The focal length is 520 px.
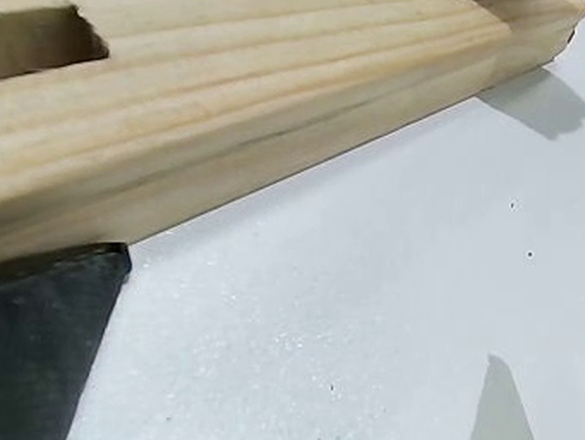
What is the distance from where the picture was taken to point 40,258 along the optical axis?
0.08 m

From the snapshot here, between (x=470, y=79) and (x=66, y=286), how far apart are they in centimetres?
12.5

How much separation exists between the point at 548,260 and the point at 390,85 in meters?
0.07

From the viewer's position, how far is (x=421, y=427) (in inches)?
3.98

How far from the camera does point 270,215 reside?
0.393ft

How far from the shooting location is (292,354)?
103 millimetres

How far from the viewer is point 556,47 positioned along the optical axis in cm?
18.2

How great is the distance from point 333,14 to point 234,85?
0.04m

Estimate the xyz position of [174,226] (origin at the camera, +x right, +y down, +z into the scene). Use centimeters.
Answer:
(-2.4, 0.1, 11.2)

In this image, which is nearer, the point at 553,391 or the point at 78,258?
the point at 78,258

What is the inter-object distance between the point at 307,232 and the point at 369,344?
0.03 meters

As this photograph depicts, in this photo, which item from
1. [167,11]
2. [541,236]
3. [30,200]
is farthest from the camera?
[541,236]

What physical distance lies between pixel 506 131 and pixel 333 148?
6.9 centimetres

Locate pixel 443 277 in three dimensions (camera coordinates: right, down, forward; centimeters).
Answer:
(3.7, 1.4, 12.2)

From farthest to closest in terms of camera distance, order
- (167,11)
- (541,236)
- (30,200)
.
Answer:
1. (541,236)
2. (167,11)
3. (30,200)

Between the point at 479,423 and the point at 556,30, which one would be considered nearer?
the point at 479,423

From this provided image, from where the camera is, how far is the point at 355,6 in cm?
12.5

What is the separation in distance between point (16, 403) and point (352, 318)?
61 mm

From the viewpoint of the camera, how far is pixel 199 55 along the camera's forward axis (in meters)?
0.10

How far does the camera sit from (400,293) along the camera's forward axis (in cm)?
11.7

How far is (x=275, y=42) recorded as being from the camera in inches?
4.26

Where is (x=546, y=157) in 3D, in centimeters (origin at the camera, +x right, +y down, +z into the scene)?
(8.3, -2.1, 16.0)
